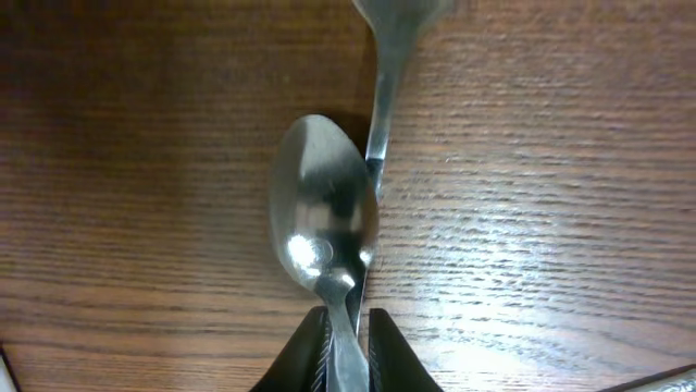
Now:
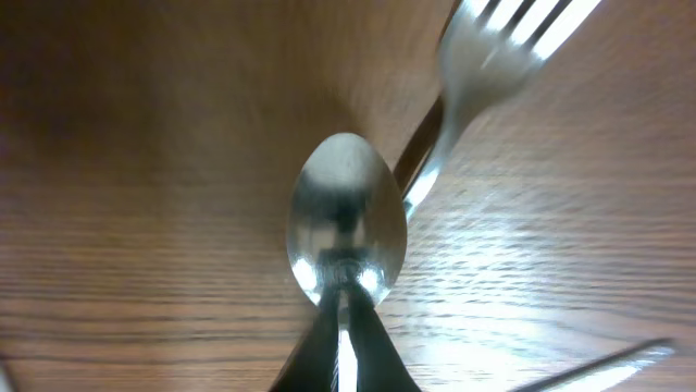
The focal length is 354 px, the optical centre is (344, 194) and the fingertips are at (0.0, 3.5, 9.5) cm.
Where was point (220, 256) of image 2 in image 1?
[236, 242]
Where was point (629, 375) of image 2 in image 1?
out of view
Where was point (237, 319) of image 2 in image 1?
[253, 313]
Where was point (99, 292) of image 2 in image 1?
[107, 276]
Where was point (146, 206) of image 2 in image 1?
[159, 185]
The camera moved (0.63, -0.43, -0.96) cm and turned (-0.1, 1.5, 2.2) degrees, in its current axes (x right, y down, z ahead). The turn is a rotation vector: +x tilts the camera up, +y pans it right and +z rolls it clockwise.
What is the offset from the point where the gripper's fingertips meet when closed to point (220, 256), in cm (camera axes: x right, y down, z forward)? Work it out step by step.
Match in image 1: (236, 242)
Lens distortion: small
Corrected for the turn = (236, 242) rotated by (0.1, -1.5, -2.2) degrees = (228, 246)
Shift in y = 246 - 256 = -10 px
Pixels from centre = 246 - 194 = 52 px
Depth = (focal length * move down - pixels from centre * move ahead) / shift = (354 * (-0.43) - 52 * (-0.96)) / (-10) = (-152.22 - (-49.92)) / (-10) = -102.3 / (-10) = 10.2 cm
Right of the camera = (x - centre x) * depth / focal length = (220 - 344) * 10.2 / 354 = -3.6 cm
Down from the camera = (y - centre y) * depth / focal length = (256 - 194) * 10.2 / 354 = 1.8 cm
Offset = (right, down, depth) - fingertips = (-3.6, 1.8, 10.2) - (0.0, 3.5, 9.5) = (-3.6, -1.7, 0.7) cm
Would closing now pinch that exact spot? maybe
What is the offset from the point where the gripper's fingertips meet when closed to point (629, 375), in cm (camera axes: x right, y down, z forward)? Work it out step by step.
Match in image 1: out of view, so can't triangulate
Depth by eye ≈ 12.7 cm
Right of the camera = (x - centre x) * depth / focal length = (629 - 344) * 12.7 / 354 = 10.2 cm
Down from the camera = (y - centre y) * depth / focal length = (375 - 194) * 12.7 / 354 = 6.5 cm
Offset = (right, down, depth) - fingertips = (10.2, 6.5, 12.7) - (0.0, 3.5, 9.5) = (10.2, 3.0, 3.2) cm
Would closing now pinch that exact spot? no
